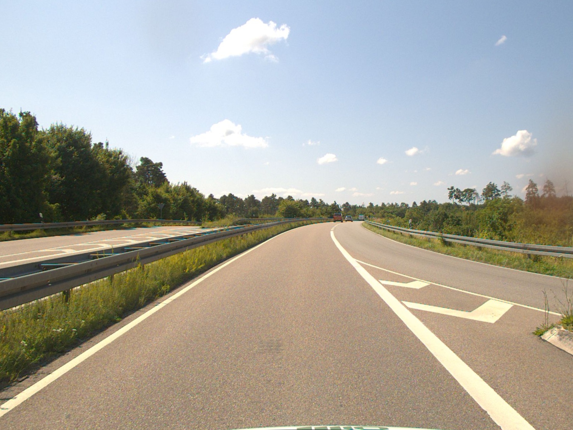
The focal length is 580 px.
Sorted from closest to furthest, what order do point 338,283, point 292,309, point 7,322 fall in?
point 7,322 < point 292,309 < point 338,283

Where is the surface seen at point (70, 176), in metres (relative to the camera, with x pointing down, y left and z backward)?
(-3.13, 18.11, -49.42)

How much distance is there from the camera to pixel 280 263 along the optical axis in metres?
17.9

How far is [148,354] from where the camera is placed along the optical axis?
627 centimetres

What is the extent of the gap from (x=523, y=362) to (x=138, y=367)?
3961mm

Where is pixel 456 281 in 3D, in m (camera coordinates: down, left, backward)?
(1.49, -4.01, -13.47)

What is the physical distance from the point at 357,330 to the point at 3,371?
414cm

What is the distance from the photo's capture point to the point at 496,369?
18.6 feet

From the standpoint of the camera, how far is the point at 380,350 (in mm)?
6571

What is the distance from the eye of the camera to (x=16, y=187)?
3923 centimetres

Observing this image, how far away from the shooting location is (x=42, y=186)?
137 ft

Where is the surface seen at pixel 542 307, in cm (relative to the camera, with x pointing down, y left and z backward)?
(148, -427, -949)

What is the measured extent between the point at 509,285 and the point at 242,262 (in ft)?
26.3

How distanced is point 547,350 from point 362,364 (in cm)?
226

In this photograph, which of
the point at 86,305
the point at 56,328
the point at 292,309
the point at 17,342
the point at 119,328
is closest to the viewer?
the point at 17,342

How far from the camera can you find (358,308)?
9.25m

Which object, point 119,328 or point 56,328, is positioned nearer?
point 56,328

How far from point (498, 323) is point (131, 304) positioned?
5571mm

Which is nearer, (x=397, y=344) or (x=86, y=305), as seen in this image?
(x=397, y=344)

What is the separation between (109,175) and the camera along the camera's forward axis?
2090 inches

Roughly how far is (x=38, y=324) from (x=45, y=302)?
28cm

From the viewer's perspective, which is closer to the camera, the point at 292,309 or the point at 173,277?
the point at 292,309

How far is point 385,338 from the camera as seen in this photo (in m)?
7.00
